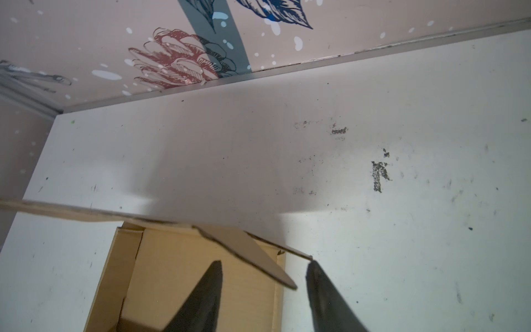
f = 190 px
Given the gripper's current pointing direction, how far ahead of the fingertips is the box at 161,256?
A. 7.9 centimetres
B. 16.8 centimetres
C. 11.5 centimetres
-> B
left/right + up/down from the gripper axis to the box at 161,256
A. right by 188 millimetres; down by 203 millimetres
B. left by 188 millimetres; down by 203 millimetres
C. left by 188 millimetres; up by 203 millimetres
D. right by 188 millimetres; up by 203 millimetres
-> B
